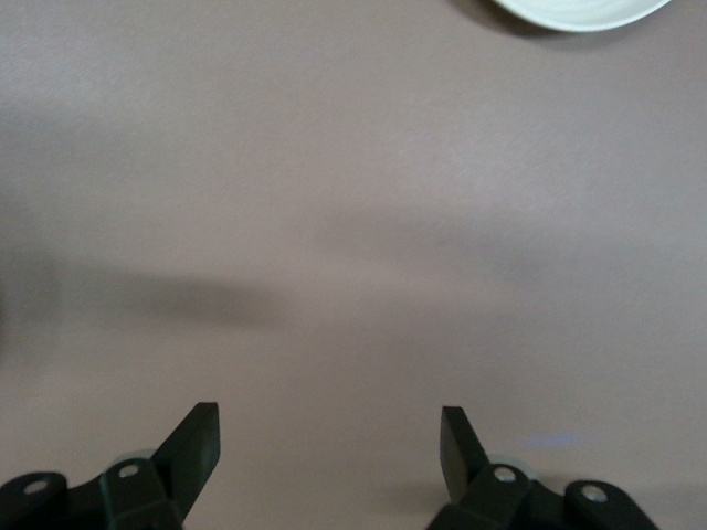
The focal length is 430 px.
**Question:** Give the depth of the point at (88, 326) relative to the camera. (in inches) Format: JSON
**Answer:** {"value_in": 10.4}

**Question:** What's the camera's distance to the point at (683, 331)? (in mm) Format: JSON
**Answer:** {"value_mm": 349}

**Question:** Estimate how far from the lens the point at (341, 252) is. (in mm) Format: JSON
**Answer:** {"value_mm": 280}

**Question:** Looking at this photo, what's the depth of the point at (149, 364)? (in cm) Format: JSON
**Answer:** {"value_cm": 27.6}

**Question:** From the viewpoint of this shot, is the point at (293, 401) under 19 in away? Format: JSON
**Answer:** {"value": true}

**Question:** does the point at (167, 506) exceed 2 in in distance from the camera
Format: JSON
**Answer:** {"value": true}

